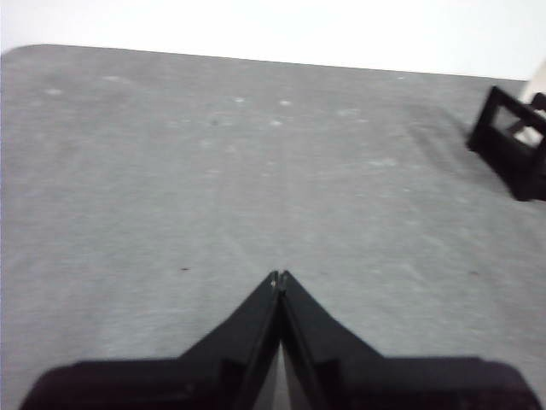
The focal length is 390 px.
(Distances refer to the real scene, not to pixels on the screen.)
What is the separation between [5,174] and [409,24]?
26.21 inches

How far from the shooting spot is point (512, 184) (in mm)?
412

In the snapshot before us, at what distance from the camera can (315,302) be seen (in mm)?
105

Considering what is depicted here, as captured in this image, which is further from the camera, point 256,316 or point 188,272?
point 188,272

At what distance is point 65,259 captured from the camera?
27.7 centimetres

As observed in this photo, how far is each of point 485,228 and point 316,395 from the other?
0.336 metres

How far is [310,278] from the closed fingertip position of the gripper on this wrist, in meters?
0.156

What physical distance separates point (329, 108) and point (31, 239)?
0.403 m

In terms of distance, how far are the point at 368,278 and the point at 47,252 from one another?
9.23 inches

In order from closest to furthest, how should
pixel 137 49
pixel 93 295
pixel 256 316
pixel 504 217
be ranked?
1. pixel 256 316
2. pixel 93 295
3. pixel 504 217
4. pixel 137 49

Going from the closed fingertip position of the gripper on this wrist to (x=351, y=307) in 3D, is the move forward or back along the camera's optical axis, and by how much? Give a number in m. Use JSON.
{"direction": "forward", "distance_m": 0.135}

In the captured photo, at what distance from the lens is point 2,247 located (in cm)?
28.0

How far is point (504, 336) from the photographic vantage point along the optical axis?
0.852ft

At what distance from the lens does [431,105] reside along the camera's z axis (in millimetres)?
602

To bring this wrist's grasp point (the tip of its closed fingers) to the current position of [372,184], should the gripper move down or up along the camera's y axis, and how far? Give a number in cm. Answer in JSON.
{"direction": "up", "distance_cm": 4.9}

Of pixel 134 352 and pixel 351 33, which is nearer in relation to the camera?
pixel 134 352

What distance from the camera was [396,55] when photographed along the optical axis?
734 mm

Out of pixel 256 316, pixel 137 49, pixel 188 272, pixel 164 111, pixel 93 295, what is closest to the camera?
pixel 256 316

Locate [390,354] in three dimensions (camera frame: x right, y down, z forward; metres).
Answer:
(0.069, 0.092, 0.241)

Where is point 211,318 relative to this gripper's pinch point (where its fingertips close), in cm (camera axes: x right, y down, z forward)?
(-4.4, 4.5, 11.6)

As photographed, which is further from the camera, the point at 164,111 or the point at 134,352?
the point at 164,111

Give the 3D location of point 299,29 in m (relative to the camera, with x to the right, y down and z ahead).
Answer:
(0.035, -0.314, 0.693)

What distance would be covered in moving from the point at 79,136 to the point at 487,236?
41.8 centimetres

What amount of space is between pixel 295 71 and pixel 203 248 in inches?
18.69

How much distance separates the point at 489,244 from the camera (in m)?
0.337

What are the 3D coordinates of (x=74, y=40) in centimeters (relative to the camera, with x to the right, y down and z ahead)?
(-35.4, -28.6, 67.4)

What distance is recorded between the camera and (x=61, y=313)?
0.241m
